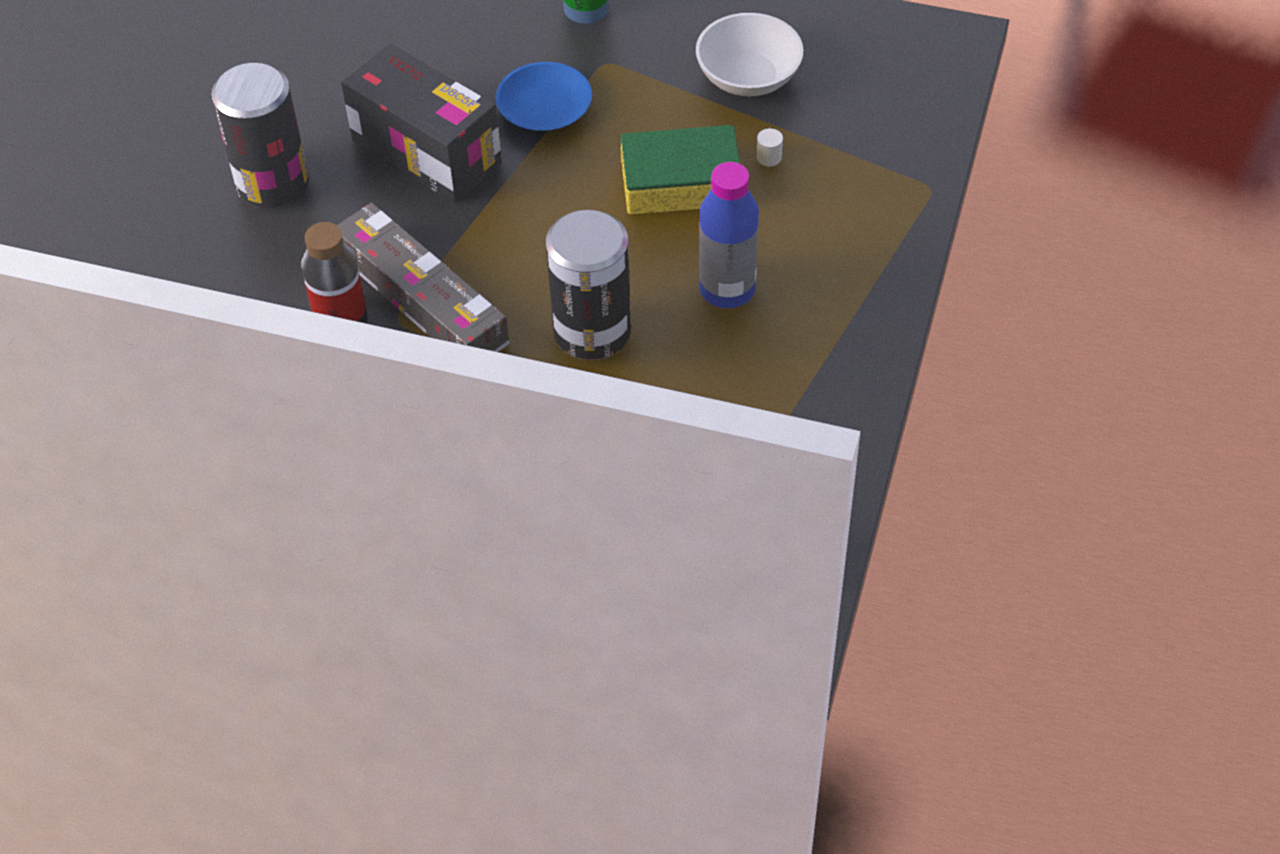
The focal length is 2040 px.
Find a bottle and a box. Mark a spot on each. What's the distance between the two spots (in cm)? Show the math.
Bottle: at (332, 274), depth: about 166.9 cm
Box: at (421, 283), depth: about 171.8 cm
Difference across the image: about 6.8 cm
Depth difference = 171.8 - 166.9 = 4.9 cm
Distance = sqrt(difference across the image^2 + depth difference^2) = sqrt(6.8^2 + 4.9^2) = 8.4 cm
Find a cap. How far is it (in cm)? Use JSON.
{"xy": [769, 147], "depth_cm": 182.1}
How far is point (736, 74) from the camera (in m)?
1.906
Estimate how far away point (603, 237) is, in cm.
163.2
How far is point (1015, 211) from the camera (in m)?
2.885
